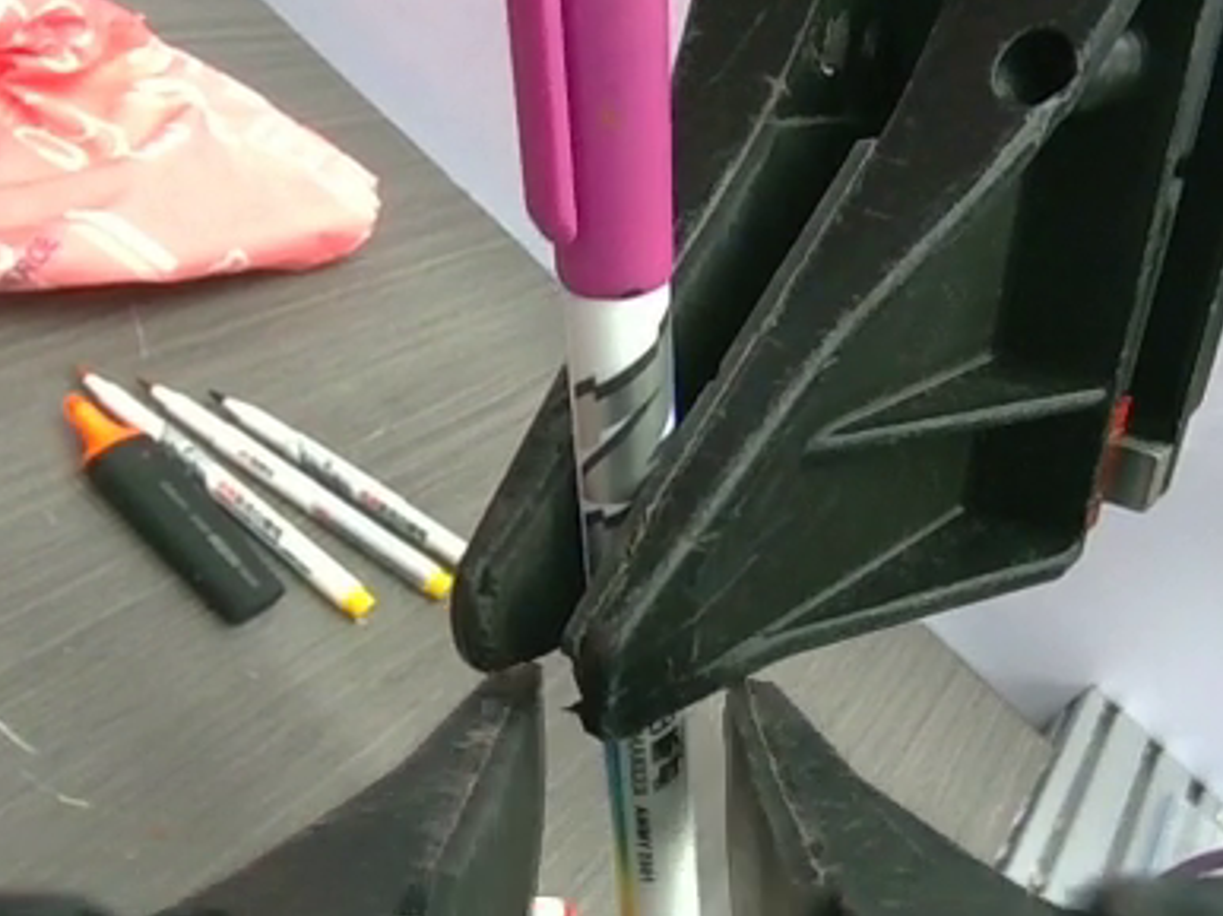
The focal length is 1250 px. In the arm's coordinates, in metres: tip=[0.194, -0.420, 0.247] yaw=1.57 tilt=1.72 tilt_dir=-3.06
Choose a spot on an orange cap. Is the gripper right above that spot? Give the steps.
Orange cap: at (99, 429)
Spot straight below the gripper: (629, 700)
Offset right in the image ≈ -0.095 m
Offset up in the image ≈ 0.241 m
Image right, in the arm's axes = (cos(yaw), sin(yaw)) = (cos(1.57), sin(1.57)) = (0.001, 1.000)
Image up, in the arm's axes = (-sin(yaw), cos(yaw)) = (-1.000, 0.001)
Move = offset right · image right + offset up · image up = -0.095 · (0.001, 1.000) + 0.241 · (-1.000, 0.001) = (-0.241, -0.095) m
Target = tip + move = (0.194, -0.420) + (-0.241, -0.095) = (-0.047, -0.515) m
Distance to move = √((-0.241)² + (-0.095)²) = 0.259 m
Lined up (within 0.02 m)? 0.259 ≥ 0.02, so no
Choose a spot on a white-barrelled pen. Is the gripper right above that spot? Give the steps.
White-barrelled pen: at (226, 442)
Spot straight below the gripper: (629, 700)
Offset right in the image ≈ -0.057 m
Offset up in the image ≈ 0.264 m
Image right, in the arm's axes = (cos(yaw), sin(yaw)) = (cos(1.57), sin(1.57)) = (0.001, 1.000)
Image up, in the arm's axes = (-sin(yaw), cos(yaw)) = (-1.000, 0.001)
Move = offset right · image right + offset up · image up = -0.057 · (0.001, 1.000) + 0.264 · (-1.000, 0.001) = (-0.264, -0.057) m
Target = tip + move = (0.194, -0.420) + (-0.264, -0.057) = (-0.070, -0.477) m
Distance to move = √((-0.264)² + (-0.057)²) = 0.270 m
Lined up (within 0.02 m)? 0.270 ≥ 0.02, so no
